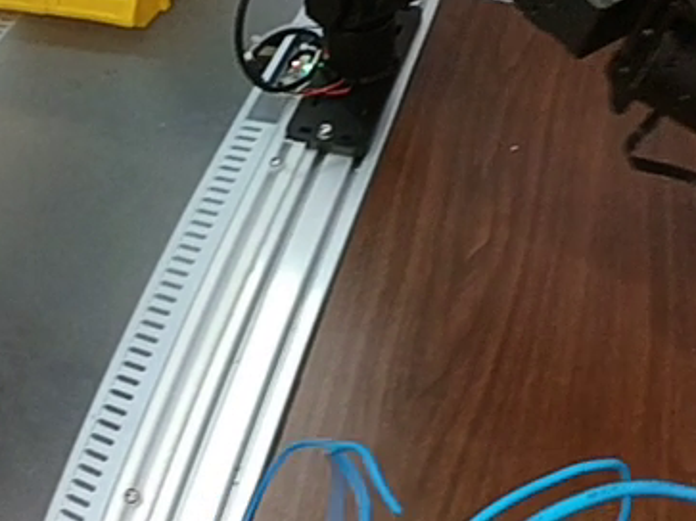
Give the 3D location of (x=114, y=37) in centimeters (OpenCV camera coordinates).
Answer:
(-24.1, -22.7, 61.2)

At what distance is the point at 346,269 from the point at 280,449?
0.136m

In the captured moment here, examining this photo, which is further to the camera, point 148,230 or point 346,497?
point 148,230

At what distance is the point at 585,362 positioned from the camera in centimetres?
41.4

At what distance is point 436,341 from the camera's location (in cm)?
42.8

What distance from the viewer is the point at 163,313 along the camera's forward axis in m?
0.447

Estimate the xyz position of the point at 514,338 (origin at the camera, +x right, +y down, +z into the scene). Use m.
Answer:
(0.112, 0.052, 0.427)

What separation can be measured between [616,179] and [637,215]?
0.038m

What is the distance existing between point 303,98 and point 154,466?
316 millimetres

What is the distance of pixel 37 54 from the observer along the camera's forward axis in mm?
611

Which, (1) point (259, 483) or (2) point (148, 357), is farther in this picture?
(2) point (148, 357)

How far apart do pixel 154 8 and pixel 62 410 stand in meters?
0.406

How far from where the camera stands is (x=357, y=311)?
1.455 ft

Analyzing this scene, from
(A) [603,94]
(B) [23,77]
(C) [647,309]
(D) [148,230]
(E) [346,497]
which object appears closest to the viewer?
(E) [346,497]

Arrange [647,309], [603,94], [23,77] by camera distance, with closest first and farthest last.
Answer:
[647,309] → [603,94] → [23,77]

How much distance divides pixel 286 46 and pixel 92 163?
208 mm

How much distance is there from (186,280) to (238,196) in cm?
8.0

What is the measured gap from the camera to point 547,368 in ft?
1.356

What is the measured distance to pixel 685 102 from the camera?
24.6 cm

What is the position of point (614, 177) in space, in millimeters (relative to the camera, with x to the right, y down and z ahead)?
(215, -69, 495)

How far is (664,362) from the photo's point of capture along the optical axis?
0.409 meters

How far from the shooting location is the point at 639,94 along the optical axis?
258mm

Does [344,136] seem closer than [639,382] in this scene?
No
